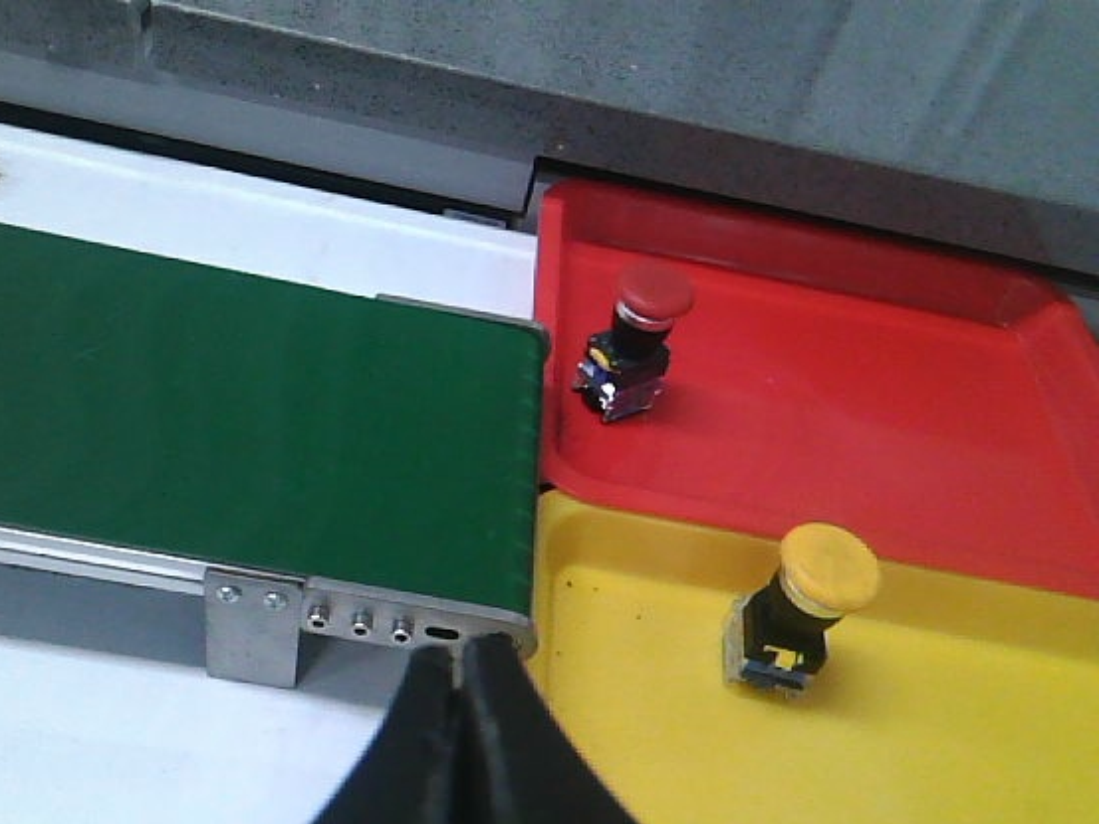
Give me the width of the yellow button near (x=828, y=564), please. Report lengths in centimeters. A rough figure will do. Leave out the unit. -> 4
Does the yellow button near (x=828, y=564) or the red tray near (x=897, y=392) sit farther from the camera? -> red tray
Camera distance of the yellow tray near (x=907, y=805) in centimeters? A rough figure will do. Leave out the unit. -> 38
